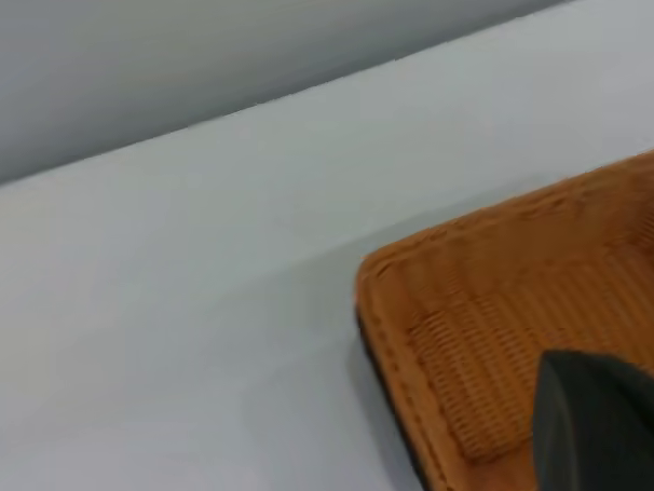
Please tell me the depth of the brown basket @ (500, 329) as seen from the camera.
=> 55.0 cm.
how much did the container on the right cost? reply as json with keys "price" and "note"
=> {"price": null, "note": "can't tell the price from a photo"}
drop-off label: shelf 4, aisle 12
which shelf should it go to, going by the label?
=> shelf 4
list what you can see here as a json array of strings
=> ["container with a ribbed bottom", "flat surface", "dark object at the bottom right edge"]
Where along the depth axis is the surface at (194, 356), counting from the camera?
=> 62.3 cm.
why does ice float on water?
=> ice is less dense than liquid water, so it floats.
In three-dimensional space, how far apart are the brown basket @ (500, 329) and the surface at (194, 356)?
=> 28.0 cm.
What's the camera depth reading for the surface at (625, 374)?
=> 11.1 cm.
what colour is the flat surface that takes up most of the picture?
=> white
